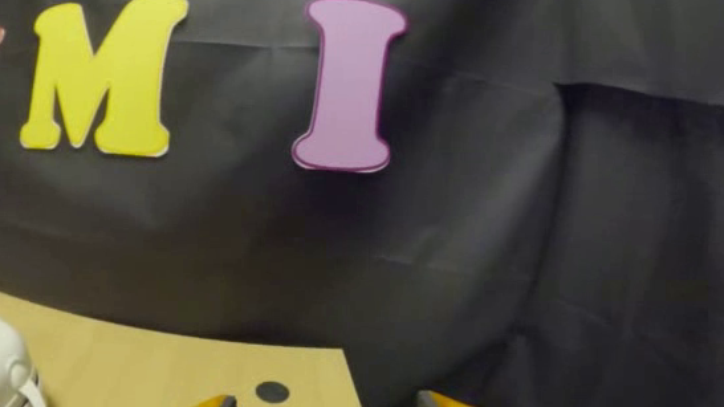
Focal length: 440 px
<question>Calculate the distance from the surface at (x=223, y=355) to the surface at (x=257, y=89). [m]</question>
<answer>Around 0.518 m.</answer>
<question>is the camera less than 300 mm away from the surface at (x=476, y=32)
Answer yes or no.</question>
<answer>No.</answer>
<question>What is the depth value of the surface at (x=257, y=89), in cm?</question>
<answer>Around 65.0 cm.</answer>
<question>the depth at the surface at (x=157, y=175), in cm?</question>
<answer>Around 65.5 cm.</answer>
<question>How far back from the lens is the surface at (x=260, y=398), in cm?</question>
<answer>Around 59.8 cm.</answer>
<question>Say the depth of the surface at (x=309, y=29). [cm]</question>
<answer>Around 65.3 cm.</answer>
